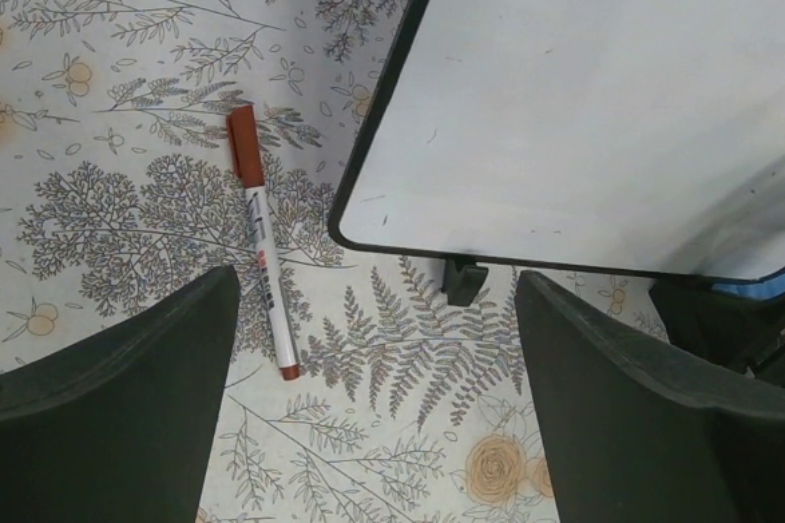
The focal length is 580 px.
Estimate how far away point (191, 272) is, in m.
0.287
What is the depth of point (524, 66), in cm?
21.4
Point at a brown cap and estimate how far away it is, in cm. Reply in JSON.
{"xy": [241, 121], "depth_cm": 29.1}
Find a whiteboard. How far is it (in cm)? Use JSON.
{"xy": [666, 95], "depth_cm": 23.4}
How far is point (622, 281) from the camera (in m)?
0.373
